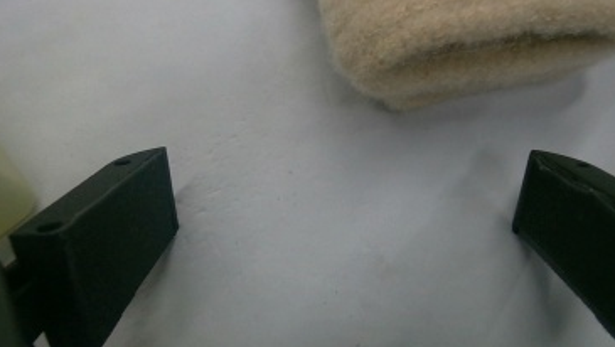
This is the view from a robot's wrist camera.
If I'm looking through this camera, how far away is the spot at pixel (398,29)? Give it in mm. 79 millimeters.
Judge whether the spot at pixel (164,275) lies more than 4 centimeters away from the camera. Yes.
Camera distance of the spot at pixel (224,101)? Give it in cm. 11.5 centimeters.
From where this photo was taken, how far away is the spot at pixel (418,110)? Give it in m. 0.113 meters.
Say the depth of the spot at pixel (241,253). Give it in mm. 95 millimeters.
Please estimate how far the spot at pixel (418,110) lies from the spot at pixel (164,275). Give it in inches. 3.4 inches.
